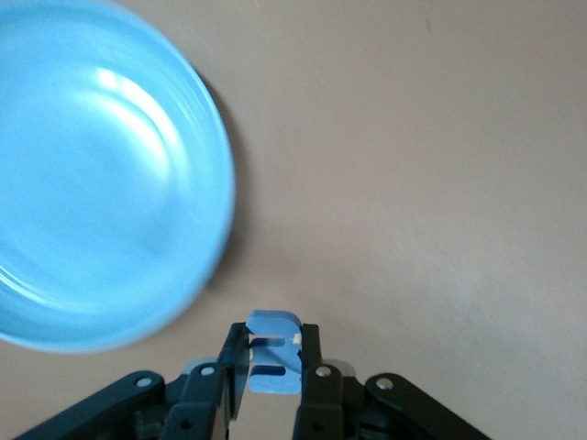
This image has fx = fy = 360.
Query: How far from the camera would you say the surface at (542, 52) is? Roughly is fine.
Result: about 22 cm
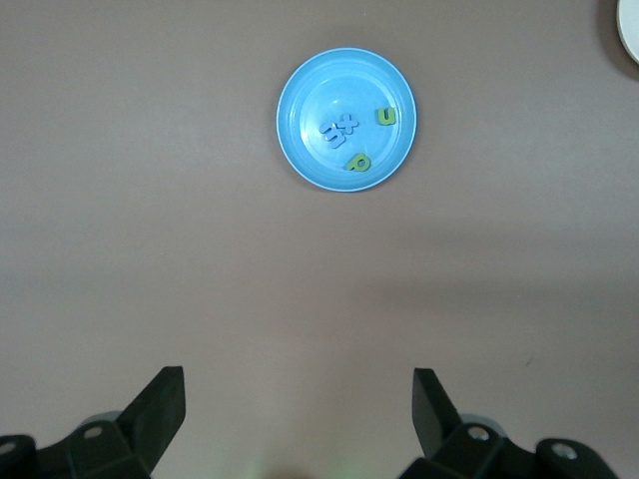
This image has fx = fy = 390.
Query: How far from the camera would you say the surface at (169, 158) is? Roughly is fine.
Result: about 59 cm
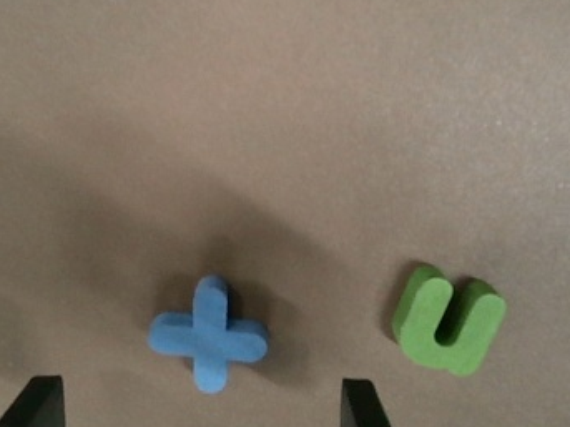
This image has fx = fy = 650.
Query: How far from the camera would you say the surface at (215, 150) is? Roughly is fine.
Result: about 15 cm
